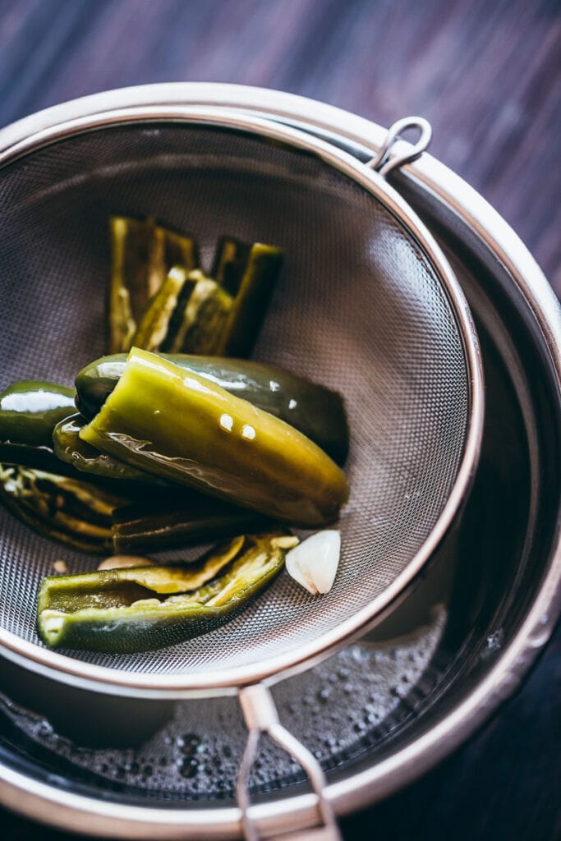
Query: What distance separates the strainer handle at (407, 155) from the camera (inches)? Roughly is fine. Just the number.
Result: 10
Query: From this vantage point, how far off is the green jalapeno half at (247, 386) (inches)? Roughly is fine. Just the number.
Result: 10
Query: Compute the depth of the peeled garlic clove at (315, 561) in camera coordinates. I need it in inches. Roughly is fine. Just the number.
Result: 10
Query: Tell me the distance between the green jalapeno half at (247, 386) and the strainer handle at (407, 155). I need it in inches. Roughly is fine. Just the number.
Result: 3
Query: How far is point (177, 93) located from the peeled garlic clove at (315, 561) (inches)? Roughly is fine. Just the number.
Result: 5
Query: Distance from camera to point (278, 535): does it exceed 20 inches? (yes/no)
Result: no
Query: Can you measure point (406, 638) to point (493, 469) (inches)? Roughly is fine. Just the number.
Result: 2
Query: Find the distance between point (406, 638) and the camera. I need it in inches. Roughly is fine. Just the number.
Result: 11
